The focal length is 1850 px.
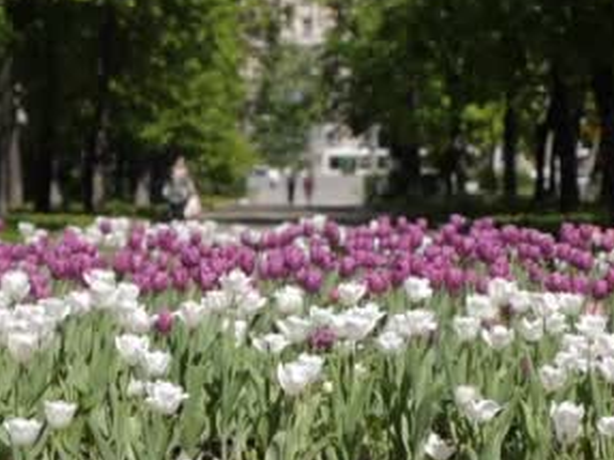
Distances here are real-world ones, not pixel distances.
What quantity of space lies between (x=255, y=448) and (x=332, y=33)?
48.5 m

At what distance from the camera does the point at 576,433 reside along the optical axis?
18.3 feet

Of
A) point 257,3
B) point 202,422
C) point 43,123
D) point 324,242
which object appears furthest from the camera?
point 257,3

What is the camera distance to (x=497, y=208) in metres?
42.0

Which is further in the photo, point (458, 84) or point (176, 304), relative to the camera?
point (458, 84)

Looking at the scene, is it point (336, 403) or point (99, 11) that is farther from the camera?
point (99, 11)

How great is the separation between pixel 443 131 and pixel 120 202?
12880 millimetres

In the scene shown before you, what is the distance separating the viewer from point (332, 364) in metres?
6.62

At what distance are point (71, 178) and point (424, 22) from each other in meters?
26.9

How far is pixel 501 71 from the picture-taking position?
3814 cm

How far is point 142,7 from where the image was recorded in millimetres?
43354

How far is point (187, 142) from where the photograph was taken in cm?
5859

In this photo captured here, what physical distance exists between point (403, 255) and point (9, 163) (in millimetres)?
32747

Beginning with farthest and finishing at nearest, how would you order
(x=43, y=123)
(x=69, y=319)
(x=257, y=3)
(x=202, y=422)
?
(x=257, y=3) > (x=43, y=123) > (x=69, y=319) > (x=202, y=422)

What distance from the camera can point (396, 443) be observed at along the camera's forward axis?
242 inches

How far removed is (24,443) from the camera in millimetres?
5311

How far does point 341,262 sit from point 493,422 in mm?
3536

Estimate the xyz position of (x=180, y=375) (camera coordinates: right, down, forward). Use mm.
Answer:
(-480, 553, 7036)

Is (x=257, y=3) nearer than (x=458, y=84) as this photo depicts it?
No

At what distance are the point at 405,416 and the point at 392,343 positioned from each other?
41cm

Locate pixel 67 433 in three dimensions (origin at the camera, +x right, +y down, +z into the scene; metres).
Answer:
(-0.75, 0.64, 5.81)

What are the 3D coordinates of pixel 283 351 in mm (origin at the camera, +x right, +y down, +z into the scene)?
(-93, 482, 7328)

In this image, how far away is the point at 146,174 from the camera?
65.4m
